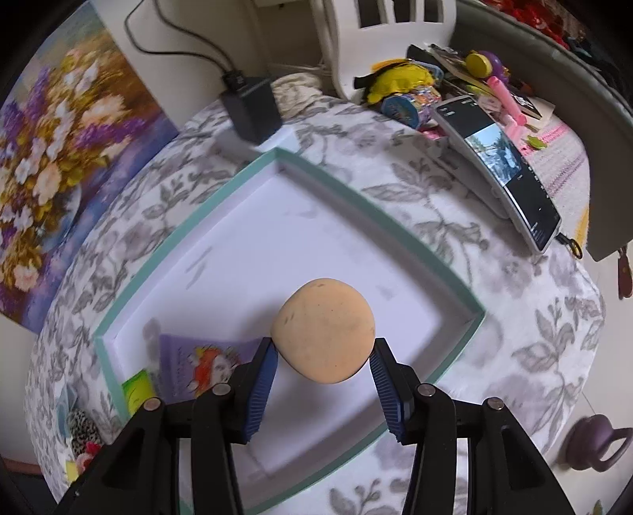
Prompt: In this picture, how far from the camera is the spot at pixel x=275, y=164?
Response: It's roughly 226 millimeters from the lens.

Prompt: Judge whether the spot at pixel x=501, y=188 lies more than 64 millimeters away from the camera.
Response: yes

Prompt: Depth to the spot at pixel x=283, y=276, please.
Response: Around 194 millimeters.

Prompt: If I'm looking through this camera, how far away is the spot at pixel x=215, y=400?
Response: I'd say 68 millimeters.

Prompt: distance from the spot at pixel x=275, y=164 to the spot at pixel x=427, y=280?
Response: Close to 182 millimeters.

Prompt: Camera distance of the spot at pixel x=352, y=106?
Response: The depth is 269 millimeters.

